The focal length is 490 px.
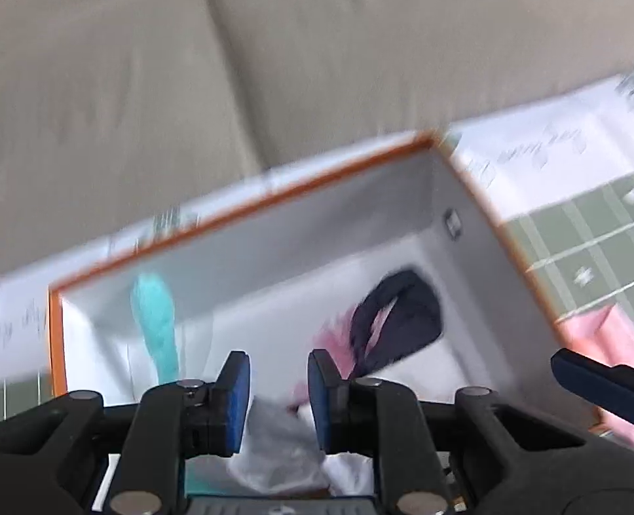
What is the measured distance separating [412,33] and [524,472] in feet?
1.813

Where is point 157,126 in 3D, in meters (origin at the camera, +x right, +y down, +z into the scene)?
(-0.184, -0.153, 0.533)

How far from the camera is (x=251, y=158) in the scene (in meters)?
0.498

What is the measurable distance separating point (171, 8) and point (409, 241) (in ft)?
1.843

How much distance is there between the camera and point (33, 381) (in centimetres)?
39.4

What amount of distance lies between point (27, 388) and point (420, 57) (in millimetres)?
535

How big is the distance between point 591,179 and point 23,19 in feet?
3.349

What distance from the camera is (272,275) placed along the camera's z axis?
382 millimetres

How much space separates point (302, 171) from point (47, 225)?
0.294 m

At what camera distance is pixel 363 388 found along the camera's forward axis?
0.103 metres

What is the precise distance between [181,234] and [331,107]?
0.860 feet

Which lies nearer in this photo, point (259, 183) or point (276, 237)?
point (276, 237)

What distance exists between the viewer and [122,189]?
0.496 meters

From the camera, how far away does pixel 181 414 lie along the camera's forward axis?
0.086m

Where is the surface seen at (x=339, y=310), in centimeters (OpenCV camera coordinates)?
(1.8, 4.1, 37.8)

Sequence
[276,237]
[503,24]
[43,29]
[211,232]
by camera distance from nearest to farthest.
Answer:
1. [211,232]
2. [276,237]
3. [503,24]
4. [43,29]

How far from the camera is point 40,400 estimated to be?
383 millimetres

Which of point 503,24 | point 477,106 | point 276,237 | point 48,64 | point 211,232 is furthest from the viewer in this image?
point 48,64

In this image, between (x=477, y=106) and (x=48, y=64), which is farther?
(x=48, y=64)

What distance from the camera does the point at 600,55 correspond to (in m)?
0.477

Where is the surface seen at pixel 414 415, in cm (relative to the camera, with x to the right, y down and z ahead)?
(1.8, 2.9, 8.6)

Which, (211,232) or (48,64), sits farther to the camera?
(48,64)

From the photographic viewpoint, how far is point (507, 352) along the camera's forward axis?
1.047 ft
